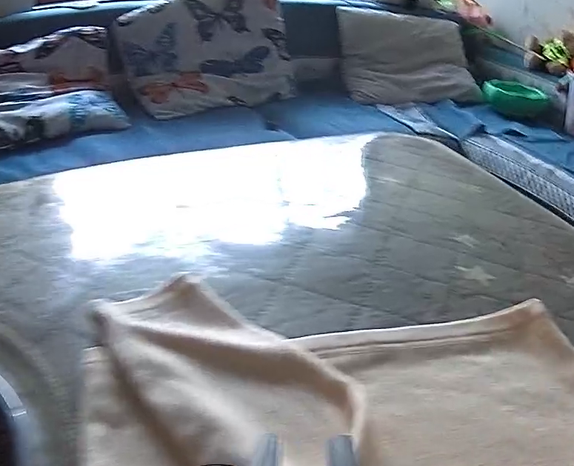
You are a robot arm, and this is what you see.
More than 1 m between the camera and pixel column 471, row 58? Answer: Yes
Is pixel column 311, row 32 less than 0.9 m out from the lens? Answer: No
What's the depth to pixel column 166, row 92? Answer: That's 1.77 m.
